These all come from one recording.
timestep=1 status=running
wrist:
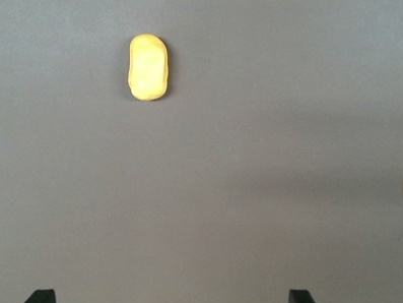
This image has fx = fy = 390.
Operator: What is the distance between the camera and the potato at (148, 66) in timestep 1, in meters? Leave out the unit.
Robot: 0.55
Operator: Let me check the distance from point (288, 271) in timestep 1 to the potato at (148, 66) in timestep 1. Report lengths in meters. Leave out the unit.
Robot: 0.40
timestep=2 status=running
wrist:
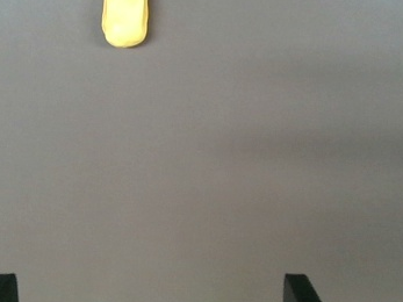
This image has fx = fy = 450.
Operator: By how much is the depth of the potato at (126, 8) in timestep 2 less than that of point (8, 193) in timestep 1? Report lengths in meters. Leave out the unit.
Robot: 0.12
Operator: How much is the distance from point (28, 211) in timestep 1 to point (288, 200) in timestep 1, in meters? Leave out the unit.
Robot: 0.43
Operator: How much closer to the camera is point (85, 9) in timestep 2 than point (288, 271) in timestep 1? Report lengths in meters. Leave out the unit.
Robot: 0.09
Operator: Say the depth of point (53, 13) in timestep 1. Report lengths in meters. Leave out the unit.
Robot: 0.59
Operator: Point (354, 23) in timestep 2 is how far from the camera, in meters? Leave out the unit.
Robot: 0.59
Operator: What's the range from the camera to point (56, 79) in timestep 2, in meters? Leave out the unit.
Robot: 0.60
